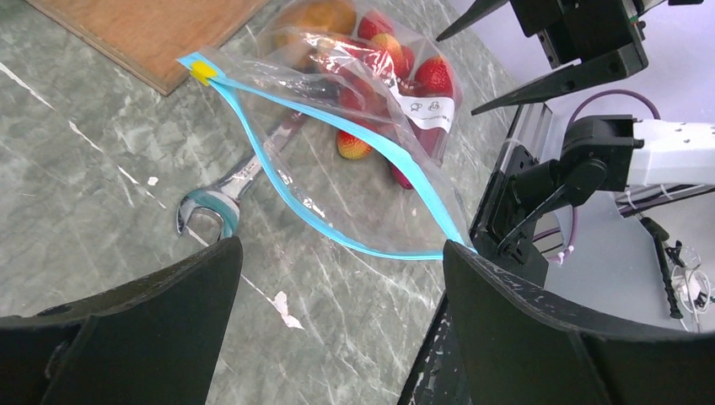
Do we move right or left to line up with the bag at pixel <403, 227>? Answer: right
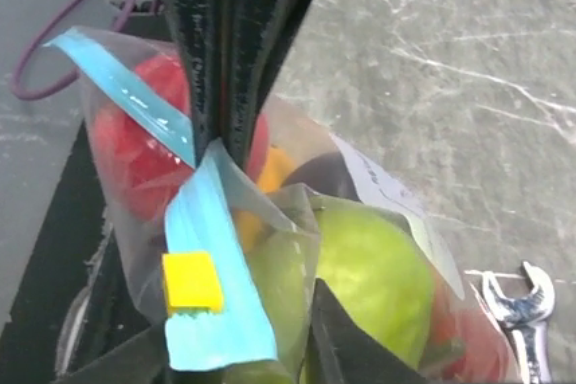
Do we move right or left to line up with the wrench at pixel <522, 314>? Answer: right
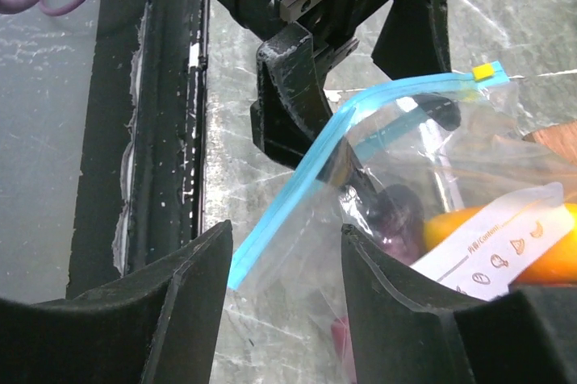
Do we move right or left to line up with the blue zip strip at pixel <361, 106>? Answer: right
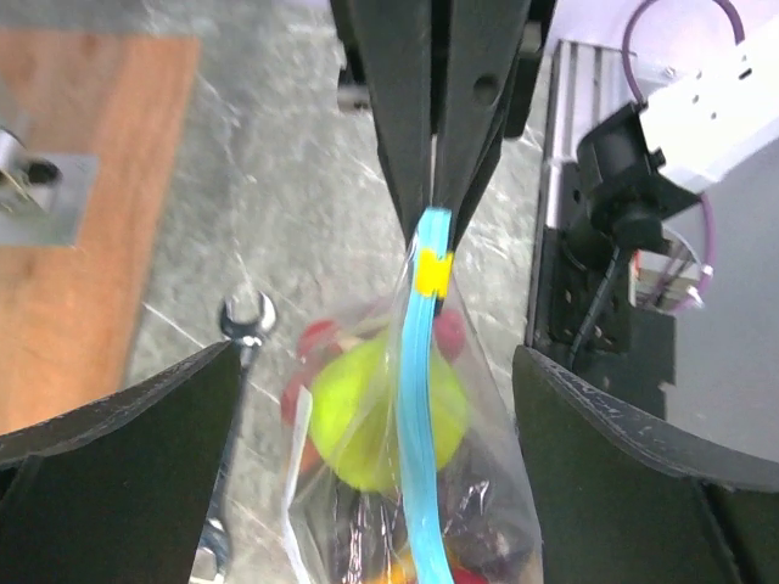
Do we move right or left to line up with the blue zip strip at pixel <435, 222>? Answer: right
